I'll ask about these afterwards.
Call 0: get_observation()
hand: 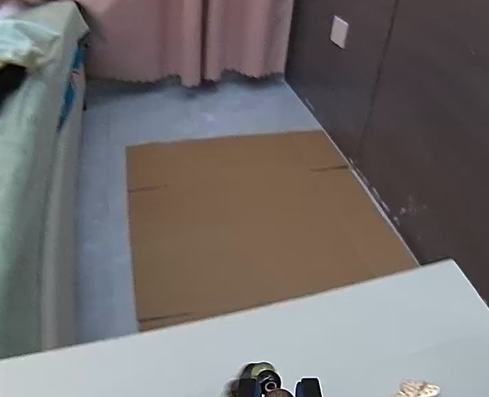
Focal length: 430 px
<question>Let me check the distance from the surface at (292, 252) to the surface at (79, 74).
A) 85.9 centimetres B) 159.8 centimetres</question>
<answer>A)</answer>
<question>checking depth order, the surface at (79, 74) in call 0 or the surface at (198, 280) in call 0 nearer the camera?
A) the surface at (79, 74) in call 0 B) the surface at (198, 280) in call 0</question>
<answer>B)</answer>
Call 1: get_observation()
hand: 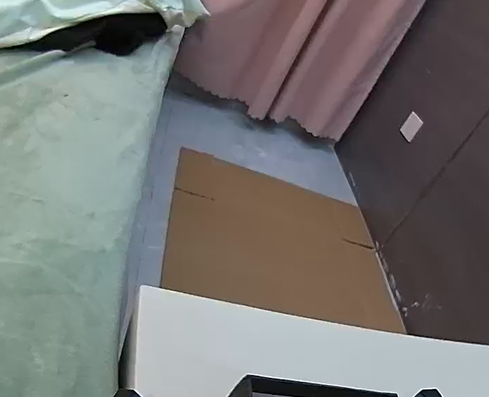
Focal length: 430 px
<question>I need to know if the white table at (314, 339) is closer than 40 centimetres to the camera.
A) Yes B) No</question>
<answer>A)</answer>
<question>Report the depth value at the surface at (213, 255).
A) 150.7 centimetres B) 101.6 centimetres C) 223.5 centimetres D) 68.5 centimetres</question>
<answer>B)</answer>
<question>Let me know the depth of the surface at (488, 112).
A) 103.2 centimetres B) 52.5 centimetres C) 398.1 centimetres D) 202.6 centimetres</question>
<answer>A)</answer>
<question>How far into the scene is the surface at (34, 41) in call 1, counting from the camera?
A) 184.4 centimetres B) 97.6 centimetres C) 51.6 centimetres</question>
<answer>C)</answer>
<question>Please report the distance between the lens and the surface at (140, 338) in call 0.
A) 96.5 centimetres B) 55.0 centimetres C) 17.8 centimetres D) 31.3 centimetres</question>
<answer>D)</answer>
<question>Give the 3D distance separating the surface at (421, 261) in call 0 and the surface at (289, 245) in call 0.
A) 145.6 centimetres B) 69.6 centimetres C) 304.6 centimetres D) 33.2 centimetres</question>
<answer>D)</answer>
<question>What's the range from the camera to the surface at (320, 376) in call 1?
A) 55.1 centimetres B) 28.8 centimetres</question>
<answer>B)</answer>
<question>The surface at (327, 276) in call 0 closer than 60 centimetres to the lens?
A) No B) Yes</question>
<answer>A)</answer>
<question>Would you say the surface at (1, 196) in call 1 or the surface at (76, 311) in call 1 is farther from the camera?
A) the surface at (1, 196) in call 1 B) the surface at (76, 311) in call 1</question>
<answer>A)</answer>
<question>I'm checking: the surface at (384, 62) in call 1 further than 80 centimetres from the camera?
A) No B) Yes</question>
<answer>B)</answer>
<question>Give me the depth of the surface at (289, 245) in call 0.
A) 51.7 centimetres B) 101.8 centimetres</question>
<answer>B)</answer>
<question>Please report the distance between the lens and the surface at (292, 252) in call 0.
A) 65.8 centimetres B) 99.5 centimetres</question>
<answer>B)</answer>
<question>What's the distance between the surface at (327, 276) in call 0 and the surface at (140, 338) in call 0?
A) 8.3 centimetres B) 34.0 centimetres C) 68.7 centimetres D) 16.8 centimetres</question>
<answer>C)</answer>
